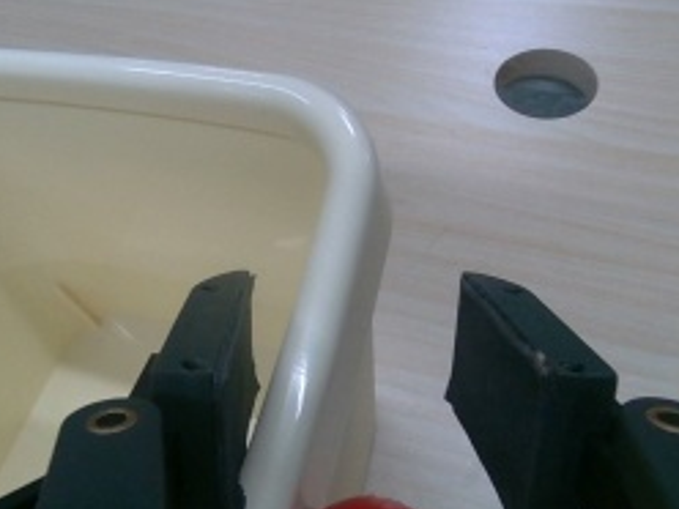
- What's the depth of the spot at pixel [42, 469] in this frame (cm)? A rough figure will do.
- 23 centimeters
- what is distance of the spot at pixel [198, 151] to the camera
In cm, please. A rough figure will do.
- 16 centimeters
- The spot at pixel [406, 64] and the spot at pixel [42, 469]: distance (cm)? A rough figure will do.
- 27 centimeters
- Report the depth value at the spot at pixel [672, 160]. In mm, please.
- 281 millimeters
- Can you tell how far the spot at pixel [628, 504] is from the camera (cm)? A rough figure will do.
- 7 centimeters
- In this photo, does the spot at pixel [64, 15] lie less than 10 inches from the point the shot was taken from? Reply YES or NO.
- NO
